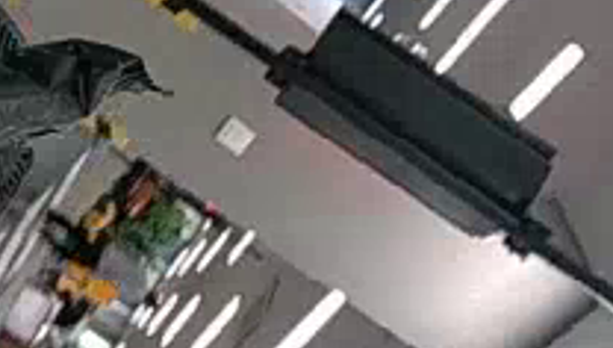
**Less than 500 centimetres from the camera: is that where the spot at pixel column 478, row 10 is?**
no

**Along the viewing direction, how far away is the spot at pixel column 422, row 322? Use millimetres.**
2719 millimetres

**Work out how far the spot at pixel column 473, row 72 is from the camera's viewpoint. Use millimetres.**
5628 millimetres

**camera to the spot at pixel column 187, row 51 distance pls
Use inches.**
92 inches

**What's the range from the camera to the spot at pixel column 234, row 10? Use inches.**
94 inches

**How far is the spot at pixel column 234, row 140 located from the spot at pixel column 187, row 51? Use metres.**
0.39 metres

